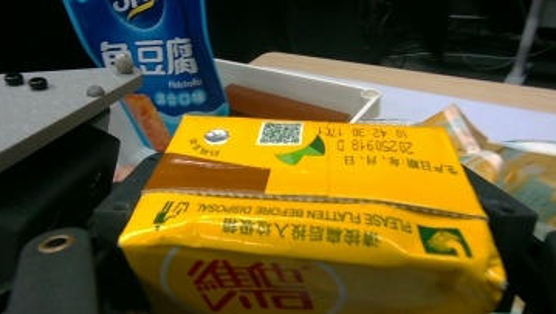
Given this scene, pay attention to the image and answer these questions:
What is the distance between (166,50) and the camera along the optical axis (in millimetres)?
327

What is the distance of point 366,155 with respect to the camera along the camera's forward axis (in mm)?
78

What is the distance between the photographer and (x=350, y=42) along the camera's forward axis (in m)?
1.625

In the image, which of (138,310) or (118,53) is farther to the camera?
(118,53)

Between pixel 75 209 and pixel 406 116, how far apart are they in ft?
1.328

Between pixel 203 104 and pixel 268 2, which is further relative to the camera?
pixel 268 2

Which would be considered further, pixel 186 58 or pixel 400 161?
pixel 186 58

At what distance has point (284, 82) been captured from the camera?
15.74 inches

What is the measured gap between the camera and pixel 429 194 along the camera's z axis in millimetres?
70

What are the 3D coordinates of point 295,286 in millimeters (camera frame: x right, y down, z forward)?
(3, 25, 66)

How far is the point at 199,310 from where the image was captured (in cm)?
7.3

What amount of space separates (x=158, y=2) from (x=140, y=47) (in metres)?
0.052

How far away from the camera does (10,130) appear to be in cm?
7.1

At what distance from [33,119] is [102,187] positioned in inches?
1.22

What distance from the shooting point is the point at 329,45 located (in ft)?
5.333

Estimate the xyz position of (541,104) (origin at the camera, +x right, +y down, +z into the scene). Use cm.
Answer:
(31.9, -6.4, 41.5)

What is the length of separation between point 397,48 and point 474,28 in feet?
1.415

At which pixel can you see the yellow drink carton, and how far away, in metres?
[312,218], 0.064 metres
